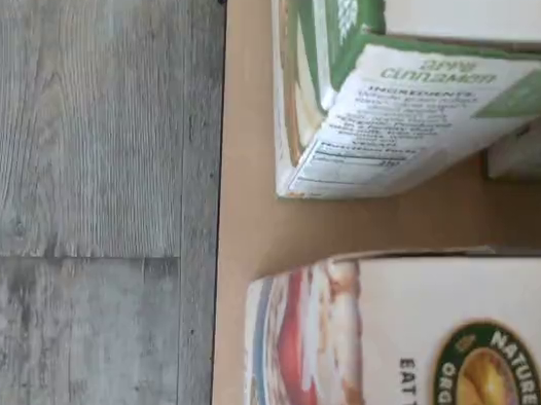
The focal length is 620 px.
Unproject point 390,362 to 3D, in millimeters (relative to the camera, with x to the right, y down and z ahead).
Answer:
(21, 29, 110)

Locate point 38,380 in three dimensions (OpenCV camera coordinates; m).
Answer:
(-0.140, 0.108, 0.376)

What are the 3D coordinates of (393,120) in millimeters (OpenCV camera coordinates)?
(34, -22, 171)

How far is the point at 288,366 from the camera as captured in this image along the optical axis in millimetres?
160

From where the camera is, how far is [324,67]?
0.531 feet

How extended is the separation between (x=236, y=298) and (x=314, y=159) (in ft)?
0.377

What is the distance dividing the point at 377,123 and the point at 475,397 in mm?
87

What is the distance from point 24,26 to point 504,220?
32.1 cm

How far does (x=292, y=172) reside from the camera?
253 millimetres

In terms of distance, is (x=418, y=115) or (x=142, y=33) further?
(x=142, y=33)

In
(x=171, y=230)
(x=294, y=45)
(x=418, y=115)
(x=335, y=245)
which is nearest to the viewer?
(x=418, y=115)

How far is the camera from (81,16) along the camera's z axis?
1.364ft

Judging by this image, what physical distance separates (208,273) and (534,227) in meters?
0.192

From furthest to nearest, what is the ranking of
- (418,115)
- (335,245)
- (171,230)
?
(171,230) > (335,245) > (418,115)

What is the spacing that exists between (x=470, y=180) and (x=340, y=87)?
7.86 inches

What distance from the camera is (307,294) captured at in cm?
13.8

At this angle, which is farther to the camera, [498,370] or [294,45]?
[294,45]

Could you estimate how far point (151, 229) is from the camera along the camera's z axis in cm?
39.4

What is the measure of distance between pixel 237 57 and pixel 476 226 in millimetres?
155

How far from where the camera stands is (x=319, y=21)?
0.545 ft

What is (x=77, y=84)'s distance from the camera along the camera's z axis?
0.408 m

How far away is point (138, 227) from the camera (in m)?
0.394

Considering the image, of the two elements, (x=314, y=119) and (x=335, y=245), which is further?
(x=335, y=245)
